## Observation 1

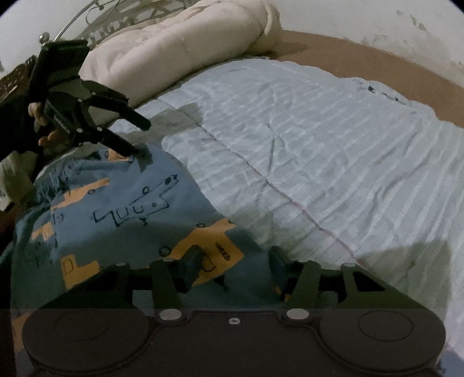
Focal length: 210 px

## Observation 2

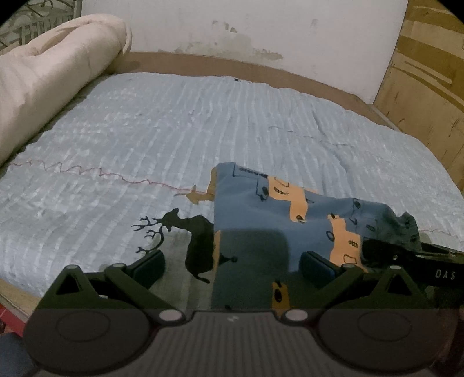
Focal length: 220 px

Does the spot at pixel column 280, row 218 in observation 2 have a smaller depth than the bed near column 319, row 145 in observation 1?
yes
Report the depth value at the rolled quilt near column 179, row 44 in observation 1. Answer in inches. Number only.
16.6
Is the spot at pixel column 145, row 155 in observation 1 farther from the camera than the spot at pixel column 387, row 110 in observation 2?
no
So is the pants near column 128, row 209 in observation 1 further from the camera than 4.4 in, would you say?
yes
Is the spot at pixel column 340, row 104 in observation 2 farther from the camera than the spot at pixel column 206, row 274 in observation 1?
yes
